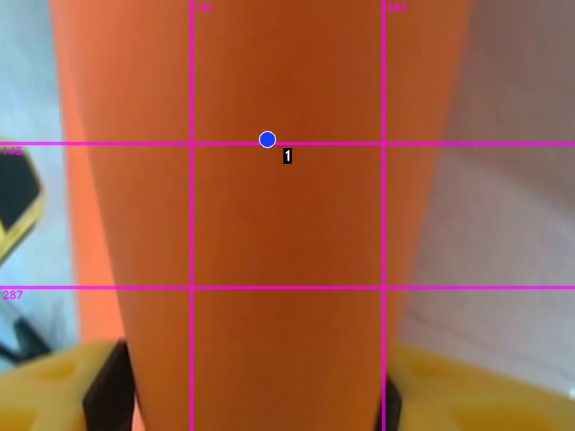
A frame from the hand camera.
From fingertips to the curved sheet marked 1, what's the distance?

It measures 5.2 cm.

